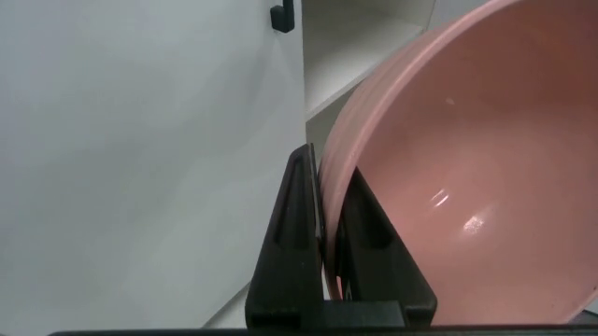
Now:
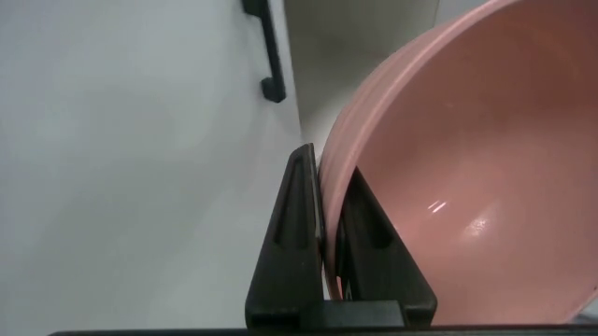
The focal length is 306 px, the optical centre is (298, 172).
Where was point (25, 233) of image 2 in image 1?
[21, 161]
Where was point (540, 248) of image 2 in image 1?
[565, 187]
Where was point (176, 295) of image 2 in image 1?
[176, 244]
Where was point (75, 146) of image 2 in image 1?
[72, 69]
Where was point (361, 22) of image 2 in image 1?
out of view
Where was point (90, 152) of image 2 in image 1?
[88, 79]
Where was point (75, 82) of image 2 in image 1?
out of view
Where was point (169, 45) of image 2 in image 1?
out of view
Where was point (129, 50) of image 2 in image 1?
out of view
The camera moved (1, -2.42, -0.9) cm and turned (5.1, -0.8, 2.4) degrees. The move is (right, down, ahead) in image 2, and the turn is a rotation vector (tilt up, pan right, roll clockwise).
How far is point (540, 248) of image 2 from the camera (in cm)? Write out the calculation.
Match in image 1: (565, 187)
Lens distortion: small
Corrected for the turn = (565, 187) rotated by (-5.1, 0.8, -2.4) degrees = (575, 203)
Disparity in y = 203 − 248 = -45 px
Pixels from centre = 203 − 172 = 31 px
Depth = (focal length × move down − pixels from centre × move ahead) / disparity = (306 × (-2.42) − 31 × (-0.9)) / (-45) = (-740.52 − (-27.9)) / (-45) = -712.62 / (-45) = 15.8 cm
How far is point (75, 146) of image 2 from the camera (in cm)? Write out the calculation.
Match in image 1: (72, 69)
Lens distortion: small
Corrected for the turn = (72, 69) rotated by (-5.1, 0.8, -2.4) degrees = (80, 108)
Disparity in y = 108 − 146 = -38 px
Pixels from centre = 108 − 172 = -64 px
Depth = (focal length × move down − pixels from centre × move ahead) / disparity = (306 × (-2.42) − (-64) × (-0.9)) / (-38) = (-740.52 − 57.6) / (-38) = -798.12 / (-38) = 21.0 cm
